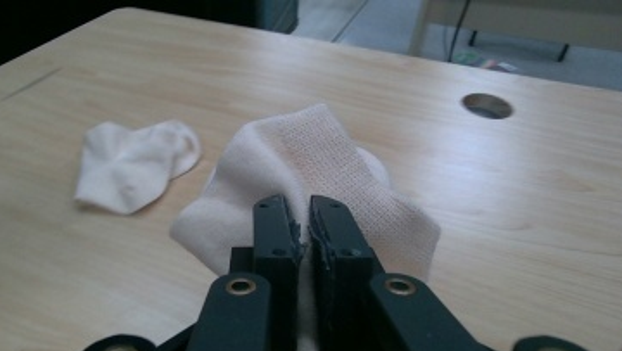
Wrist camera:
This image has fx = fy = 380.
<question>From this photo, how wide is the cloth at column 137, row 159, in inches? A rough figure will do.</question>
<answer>4 inches</answer>
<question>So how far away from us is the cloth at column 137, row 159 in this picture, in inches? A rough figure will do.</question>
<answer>13 inches</answer>
